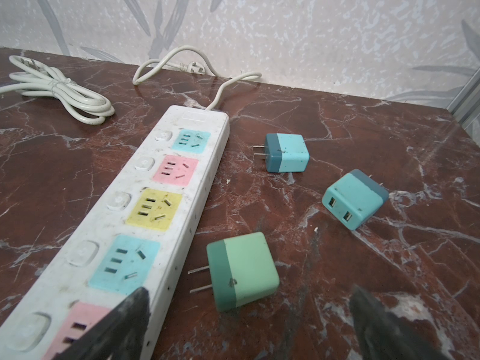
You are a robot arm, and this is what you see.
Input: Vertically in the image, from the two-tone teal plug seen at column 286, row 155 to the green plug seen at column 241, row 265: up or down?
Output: down
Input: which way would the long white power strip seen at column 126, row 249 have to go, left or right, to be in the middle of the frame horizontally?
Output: right
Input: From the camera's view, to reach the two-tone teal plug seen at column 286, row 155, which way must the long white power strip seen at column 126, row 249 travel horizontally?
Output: right
